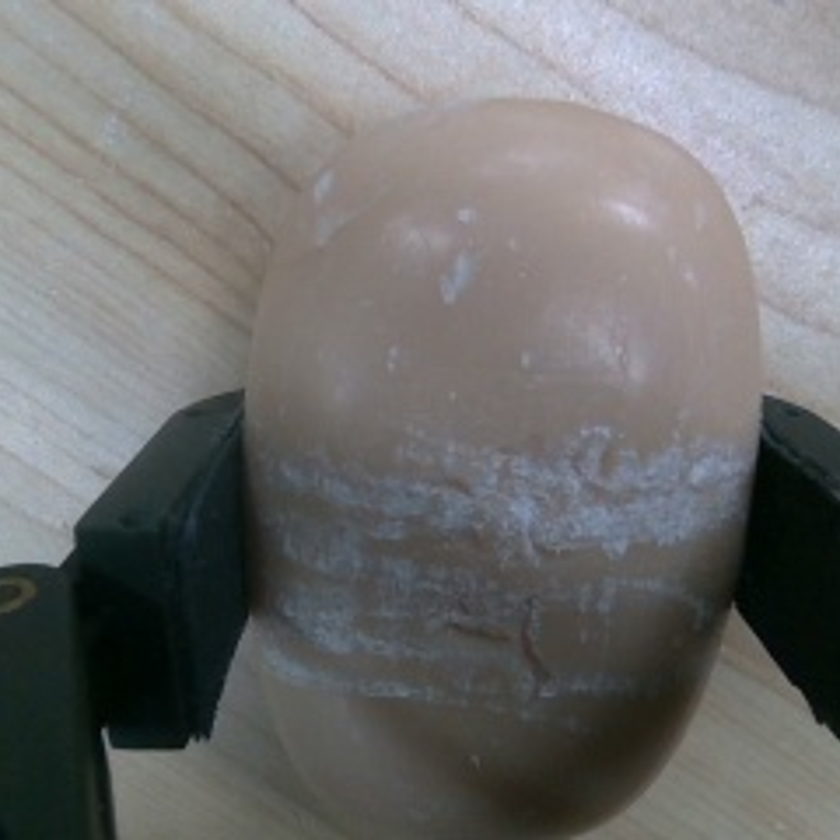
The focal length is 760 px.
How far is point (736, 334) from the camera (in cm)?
7.1
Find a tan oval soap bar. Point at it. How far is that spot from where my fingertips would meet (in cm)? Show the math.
Where the fingertips would meet: at (503, 463), depth ≈ 11.2 cm
Tan oval soap bar: at (502, 421), depth ≈ 6.7 cm
Ahead = object depth - fingertip depth = 6.7 - 11.2 = -4.5 cm
Right of the fingertips ≈ -0.4 cm
Down from the fingertips ≈ -0.6 cm
Total distance = √(ahead² + right² + down²) = √((-4.5)² + (-0.4)² + (-0.6)²) = 4.6 cm
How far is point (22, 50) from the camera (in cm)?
8.8
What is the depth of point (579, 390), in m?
0.066
